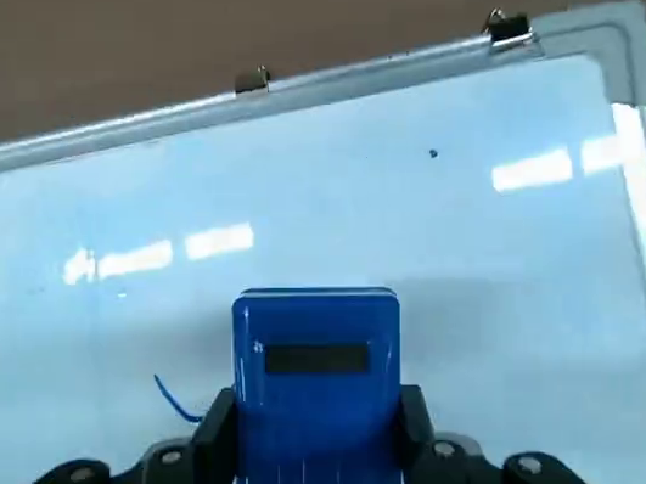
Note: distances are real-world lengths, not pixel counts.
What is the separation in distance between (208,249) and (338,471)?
13.2cm

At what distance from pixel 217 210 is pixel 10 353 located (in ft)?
0.462

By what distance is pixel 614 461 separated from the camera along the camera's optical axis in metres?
0.190

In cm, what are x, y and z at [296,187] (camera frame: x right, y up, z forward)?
(-1.2, 2.6, 22.6)

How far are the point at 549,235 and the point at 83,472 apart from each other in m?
0.184

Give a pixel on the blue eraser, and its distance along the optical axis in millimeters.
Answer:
[314,383], 136 millimeters

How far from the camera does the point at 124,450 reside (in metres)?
0.245

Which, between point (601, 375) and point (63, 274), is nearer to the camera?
point (601, 375)

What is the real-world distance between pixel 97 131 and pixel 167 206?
2.19 inches

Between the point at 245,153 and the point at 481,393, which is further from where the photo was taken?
the point at 245,153

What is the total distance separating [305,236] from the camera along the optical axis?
0.735 feet

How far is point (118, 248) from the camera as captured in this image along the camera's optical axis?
248 mm

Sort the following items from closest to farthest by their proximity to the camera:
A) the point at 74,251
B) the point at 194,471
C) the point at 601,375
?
the point at 194,471 → the point at 601,375 → the point at 74,251

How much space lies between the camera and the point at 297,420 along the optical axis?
5.38 inches

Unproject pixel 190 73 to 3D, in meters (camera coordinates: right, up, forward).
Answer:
(-0.069, 0.088, 0.248)

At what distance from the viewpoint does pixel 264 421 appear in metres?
0.136

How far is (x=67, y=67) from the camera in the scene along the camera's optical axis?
0.878 feet

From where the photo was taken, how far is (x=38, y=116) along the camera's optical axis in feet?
0.890
